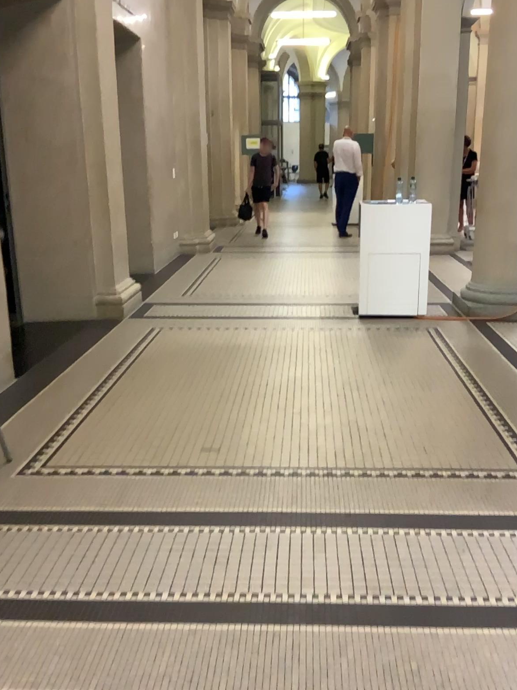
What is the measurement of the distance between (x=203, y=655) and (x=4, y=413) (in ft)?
8.19

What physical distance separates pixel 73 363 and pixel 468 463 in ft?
9.41

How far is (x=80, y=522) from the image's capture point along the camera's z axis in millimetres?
2873

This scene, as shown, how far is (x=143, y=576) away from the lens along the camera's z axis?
8.23 feet

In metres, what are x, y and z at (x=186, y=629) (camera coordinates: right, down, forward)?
(-0.22, 0.88, 2.22)

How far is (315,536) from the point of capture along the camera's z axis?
2.74 meters

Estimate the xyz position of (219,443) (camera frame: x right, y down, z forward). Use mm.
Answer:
(-199, 503, 3649)

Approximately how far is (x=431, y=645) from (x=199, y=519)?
1095 mm

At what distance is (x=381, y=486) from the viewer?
10.3 feet

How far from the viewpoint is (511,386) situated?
4.40 m

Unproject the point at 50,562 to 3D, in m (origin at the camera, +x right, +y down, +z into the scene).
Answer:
(-0.75, 0.79, 2.60)

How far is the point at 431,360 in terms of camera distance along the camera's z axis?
195 inches

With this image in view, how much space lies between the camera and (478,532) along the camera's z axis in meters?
2.75

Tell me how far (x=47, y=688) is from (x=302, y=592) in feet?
2.77

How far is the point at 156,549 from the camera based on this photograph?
2.67m

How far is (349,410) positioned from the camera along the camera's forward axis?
4075 mm
